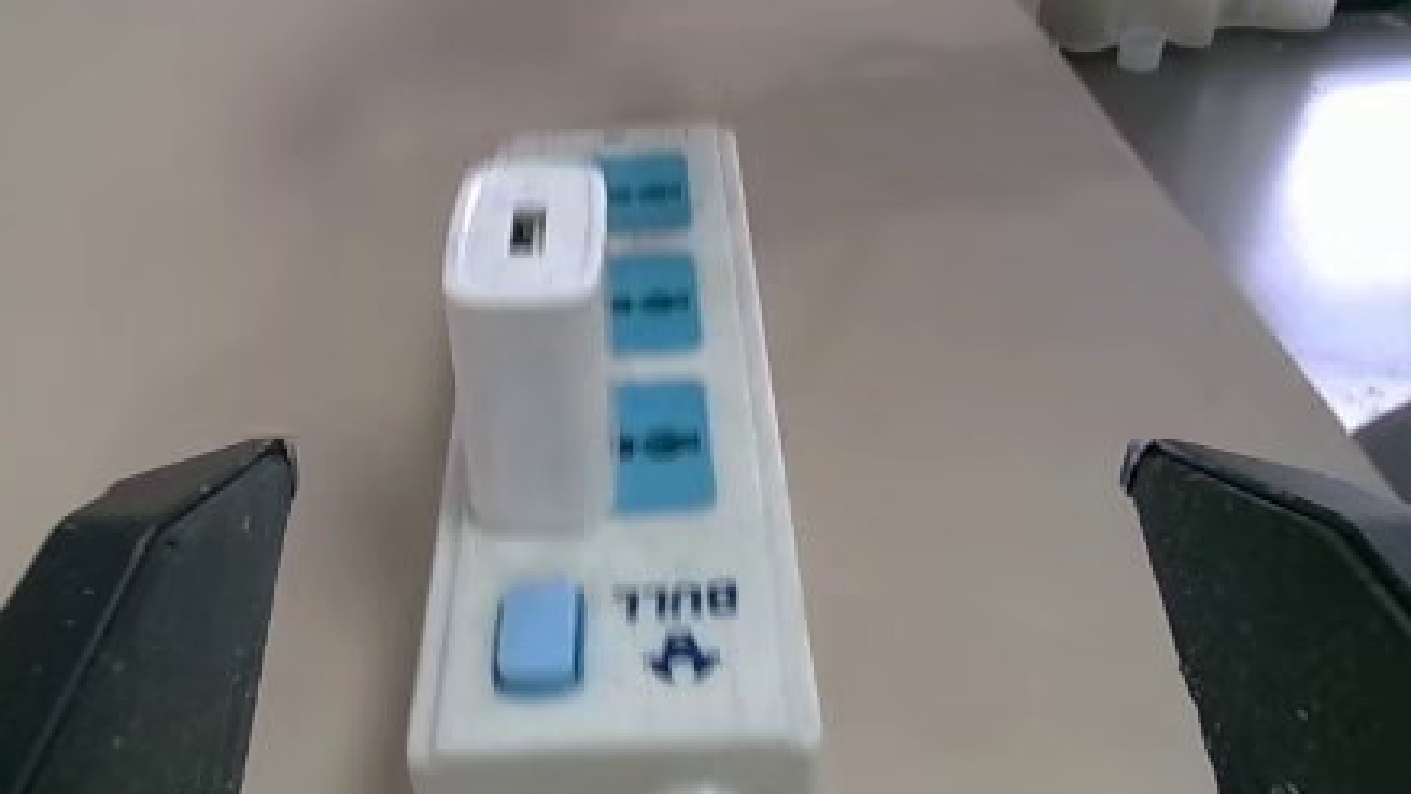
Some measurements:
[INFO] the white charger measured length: 0.060 m.
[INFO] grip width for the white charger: 0.023 m.
